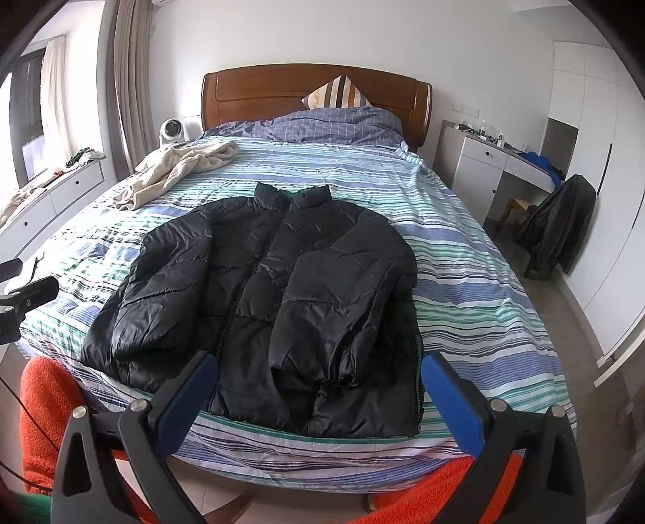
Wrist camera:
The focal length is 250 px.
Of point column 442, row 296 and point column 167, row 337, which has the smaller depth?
point column 167, row 337
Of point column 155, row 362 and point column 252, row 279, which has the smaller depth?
point column 155, row 362
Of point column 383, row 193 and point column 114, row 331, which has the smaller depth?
point column 114, row 331
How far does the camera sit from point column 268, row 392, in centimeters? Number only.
24
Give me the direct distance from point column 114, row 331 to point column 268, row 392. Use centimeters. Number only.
23
